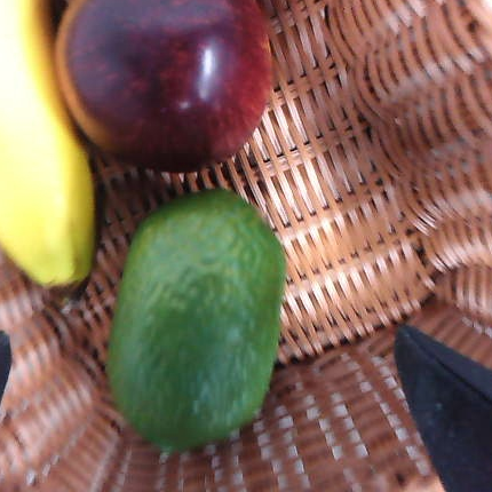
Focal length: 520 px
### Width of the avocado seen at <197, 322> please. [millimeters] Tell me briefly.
The avocado seen at <197, 322> is roughly 51 mm across.

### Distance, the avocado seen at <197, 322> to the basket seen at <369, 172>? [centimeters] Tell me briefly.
distance from the avocado seen at <197, 322> to the basket seen at <369, 172> is roughly 8.8 cm

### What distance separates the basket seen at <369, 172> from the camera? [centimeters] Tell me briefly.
The distance between the lens and the basket seen at <369, 172> is 18.6 cm.

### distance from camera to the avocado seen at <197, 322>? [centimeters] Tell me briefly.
The camera is separated from the avocado seen at <197, 322> by 14.1 cm.

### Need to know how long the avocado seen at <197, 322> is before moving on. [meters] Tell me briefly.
In real life, the avocado seen at <197, 322> is about 0.079 m long.

